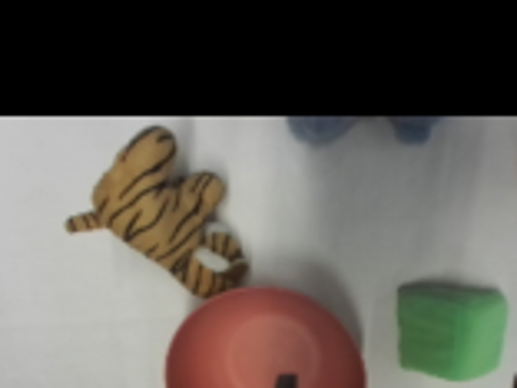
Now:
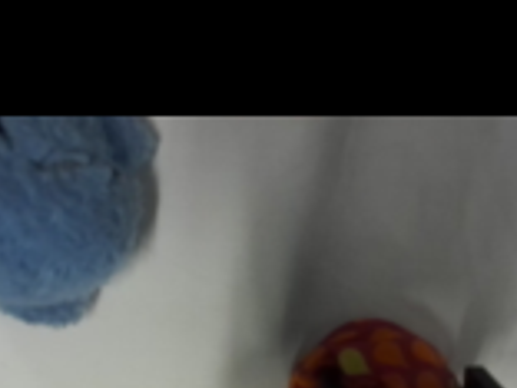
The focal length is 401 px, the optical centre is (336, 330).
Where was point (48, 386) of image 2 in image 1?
[403, 183]
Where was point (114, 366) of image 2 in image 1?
[432, 168]
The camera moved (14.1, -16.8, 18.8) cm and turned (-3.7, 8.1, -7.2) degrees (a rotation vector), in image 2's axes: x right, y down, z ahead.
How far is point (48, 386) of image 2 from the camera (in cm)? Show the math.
Match in image 1: (403, 183)
Lens distortion: small
Without the rotation = (403, 183) rotated by (3.7, -8.1, 7.2) degrees = (366, 162)
Shift in x = 366 - 48 = 318 px
Pixels from centre = 366 - 336 = 30 px
Depth = (focal length * move right - pixels from centre * move ahead) / shift = (401 * 14.1 - 30 * 18.8) / 318 = (5654.1 - 564) / 318 = 5090.1 / 318 = 16.0 cm
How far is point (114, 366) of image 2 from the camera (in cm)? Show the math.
Match in image 1: (432, 168)
Lens distortion: small
Without the rotation = (432, 168) rotated by (3.7, -8.1, 7.2) degrees = (397, 152)
Shift in x = 397 - 114 = 283 px
Pixels from centre = 397 - 336 = 61 px
Depth = (focal length * move right - pixels from centre * move ahead) / shift = (401 * 14.1 - 61 * 18.8) / 283 = (5654.1 - 1146.8) / 283 = 4507.3 / 283 = 15.9 cm
